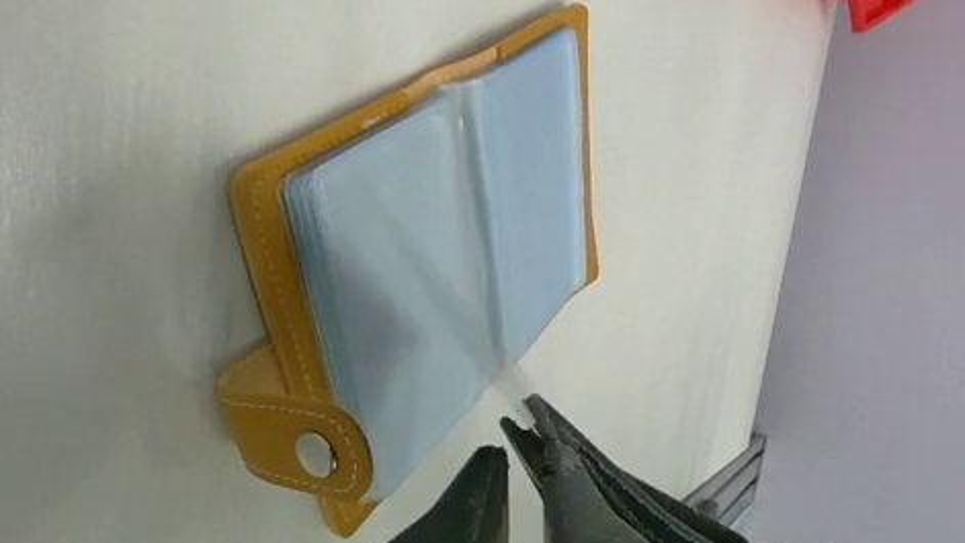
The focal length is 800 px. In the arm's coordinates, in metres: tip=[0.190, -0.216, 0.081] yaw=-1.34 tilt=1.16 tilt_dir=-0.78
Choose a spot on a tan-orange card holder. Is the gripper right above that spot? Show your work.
Tan-orange card holder: at (265, 402)
Going straight down, the gripper lands at: (274, 403)
Offset right in the picture ≈ -0.012 m
Offset up in the picture ≈ 0.007 m
Picture right, in the arm's axes = (cos(yaw), sin(yaw)) = (cos(-1.34), sin(-1.34)) = (0.229, -0.973)
Picture up, in the arm's axes = (-sin(yaw), cos(yaw)) = (0.973, 0.229)
Move = offset right × picture right + offset up × picture up = -0.012 × (0.229, -0.973) + 0.007 × (0.973, 0.229) = (0.004, 0.013) m
Goal = tip + move = (0.190, -0.216) + (0.004, 0.013) = (0.194, -0.203) m
Distance to move = √(0.004² + 0.013²) = 0.014 m
Lined up (within 0.02 m)? 0.014 < 0.02, so yes
